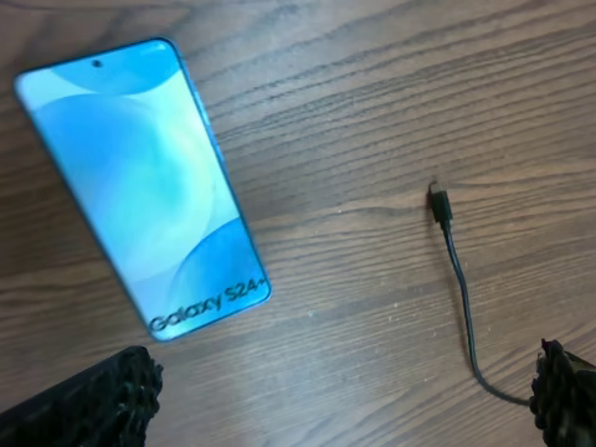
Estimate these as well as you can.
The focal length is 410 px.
lateral gap from the jaws to the phone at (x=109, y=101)	11.7 centimeters to the left
forward end effector travel left to the phone	13.1 centimeters
Cam-frame end effector up/down to face the phone	Up
